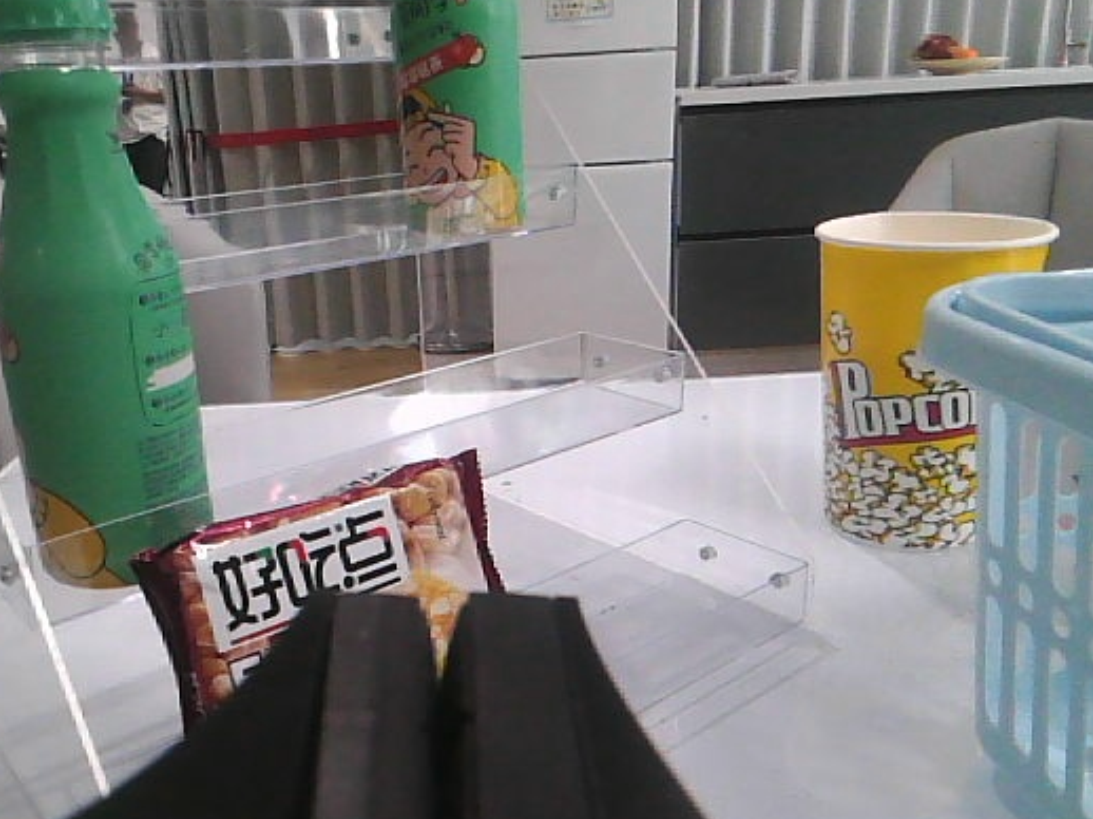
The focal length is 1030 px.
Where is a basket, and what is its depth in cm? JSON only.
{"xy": [1045, 524], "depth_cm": 33.5}
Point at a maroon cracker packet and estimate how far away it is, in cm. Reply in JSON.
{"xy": [321, 575], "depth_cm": 36.8}
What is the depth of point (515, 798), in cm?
7.7
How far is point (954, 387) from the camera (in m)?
0.557
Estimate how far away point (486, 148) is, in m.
0.533
